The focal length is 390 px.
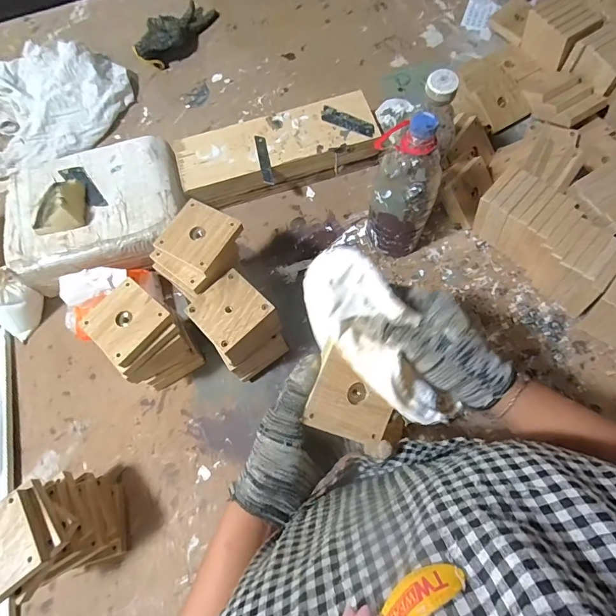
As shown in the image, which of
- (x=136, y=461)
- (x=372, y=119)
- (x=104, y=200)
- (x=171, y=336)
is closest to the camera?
(x=171, y=336)

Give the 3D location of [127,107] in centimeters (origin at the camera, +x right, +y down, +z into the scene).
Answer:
(-36.7, -40.7, 78.6)

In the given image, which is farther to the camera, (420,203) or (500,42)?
(500,42)

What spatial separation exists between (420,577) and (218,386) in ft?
1.459

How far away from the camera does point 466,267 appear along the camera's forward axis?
0.624 meters

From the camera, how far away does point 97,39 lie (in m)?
0.836

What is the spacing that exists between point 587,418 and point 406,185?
320mm

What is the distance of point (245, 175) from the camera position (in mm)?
640

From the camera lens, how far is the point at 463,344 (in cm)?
31.7

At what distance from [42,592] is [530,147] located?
36.20 inches

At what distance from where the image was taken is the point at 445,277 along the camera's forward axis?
620 millimetres

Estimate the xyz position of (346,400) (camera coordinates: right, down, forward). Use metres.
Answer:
(0.034, 0.082, 0.343)

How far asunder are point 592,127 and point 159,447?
914 millimetres

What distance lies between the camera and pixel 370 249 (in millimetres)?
647

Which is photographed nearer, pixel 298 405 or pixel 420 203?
pixel 298 405

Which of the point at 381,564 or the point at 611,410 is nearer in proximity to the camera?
the point at 381,564

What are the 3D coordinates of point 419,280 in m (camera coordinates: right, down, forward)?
(0.180, -0.043, 0.621)

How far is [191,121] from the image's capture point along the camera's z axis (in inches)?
30.26

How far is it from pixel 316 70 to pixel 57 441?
82.0 centimetres

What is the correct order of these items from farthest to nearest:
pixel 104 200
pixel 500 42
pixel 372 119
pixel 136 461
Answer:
pixel 500 42, pixel 372 119, pixel 104 200, pixel 136 461

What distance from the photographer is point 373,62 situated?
0.800 metres

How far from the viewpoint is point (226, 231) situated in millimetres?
484

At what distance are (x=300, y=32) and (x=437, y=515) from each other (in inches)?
37.31
